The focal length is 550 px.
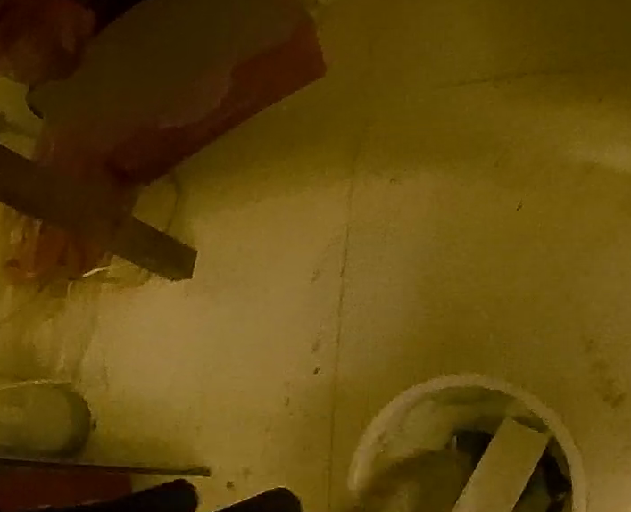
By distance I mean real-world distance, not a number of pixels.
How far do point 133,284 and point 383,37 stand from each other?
21.41 inches

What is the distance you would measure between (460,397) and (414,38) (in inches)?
22.89

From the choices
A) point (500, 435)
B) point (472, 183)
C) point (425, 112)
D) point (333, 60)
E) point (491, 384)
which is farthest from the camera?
point (333, 60)

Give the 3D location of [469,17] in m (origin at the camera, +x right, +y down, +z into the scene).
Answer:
(0.205, -0.373, 0.760)

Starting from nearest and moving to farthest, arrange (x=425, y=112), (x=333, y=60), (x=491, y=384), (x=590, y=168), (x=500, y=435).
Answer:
1. (x=491, y=384)
2. (x=500, y=435)
3. (x=590, y=168)
4. (x=425, y=112)
5. (x=333, y=60)

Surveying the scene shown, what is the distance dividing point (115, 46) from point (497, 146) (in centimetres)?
53.0

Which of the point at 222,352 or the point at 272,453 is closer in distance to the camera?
the point at 272,453

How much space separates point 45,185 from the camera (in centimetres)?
60.2

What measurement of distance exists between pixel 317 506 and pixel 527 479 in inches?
10.01

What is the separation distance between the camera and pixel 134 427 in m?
0.761

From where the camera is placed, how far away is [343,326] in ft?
2.118

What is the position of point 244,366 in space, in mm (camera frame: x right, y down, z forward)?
(-94, 137, 696)

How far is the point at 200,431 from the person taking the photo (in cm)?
69.5

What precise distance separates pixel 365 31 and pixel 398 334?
1.685 ft

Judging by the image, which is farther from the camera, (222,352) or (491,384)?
(222,352)

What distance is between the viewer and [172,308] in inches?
31.49

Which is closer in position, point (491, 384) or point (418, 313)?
point (491, 384)

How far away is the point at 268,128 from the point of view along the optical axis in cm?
84.8

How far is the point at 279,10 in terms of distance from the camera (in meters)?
0.720

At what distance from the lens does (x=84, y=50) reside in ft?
2.247

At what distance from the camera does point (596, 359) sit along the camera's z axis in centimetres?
49.3

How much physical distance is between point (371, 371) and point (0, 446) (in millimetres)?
531

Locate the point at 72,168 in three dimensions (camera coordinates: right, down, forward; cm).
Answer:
(-40.2, -16.2, 83.8)
